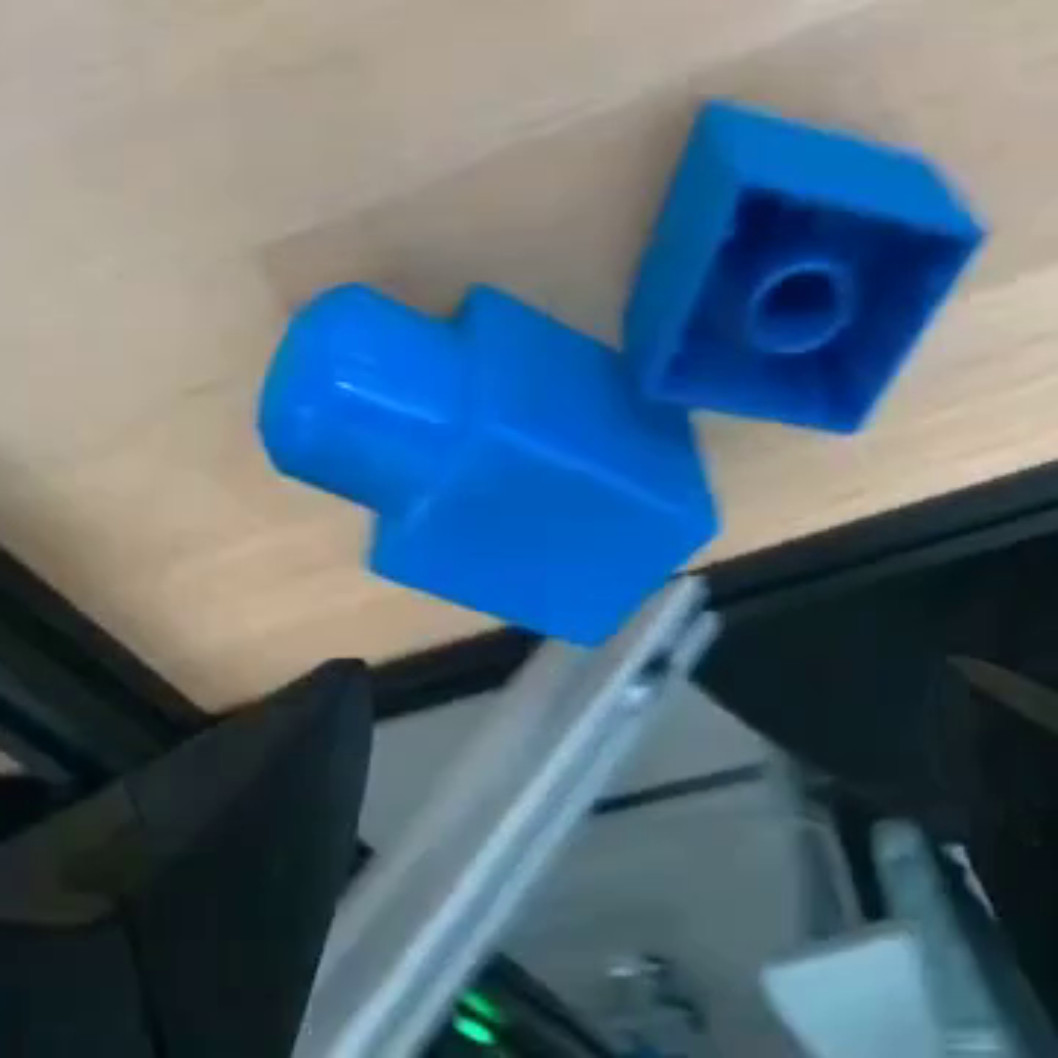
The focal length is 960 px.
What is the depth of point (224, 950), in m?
0.070
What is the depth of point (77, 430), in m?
0.145
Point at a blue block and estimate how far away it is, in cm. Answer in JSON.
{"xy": [818, 236], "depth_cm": 11.1}
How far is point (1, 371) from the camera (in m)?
0.136
